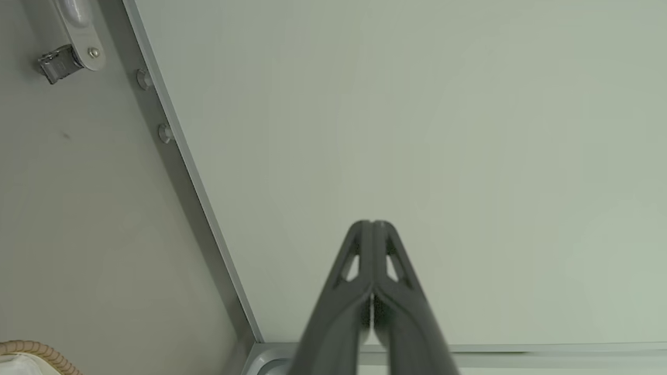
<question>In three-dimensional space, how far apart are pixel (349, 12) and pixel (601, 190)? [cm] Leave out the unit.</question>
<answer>47.3</answer>
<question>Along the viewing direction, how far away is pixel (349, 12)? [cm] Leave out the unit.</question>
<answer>52.1</answer>
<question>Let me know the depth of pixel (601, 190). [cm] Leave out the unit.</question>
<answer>57.7</answer>
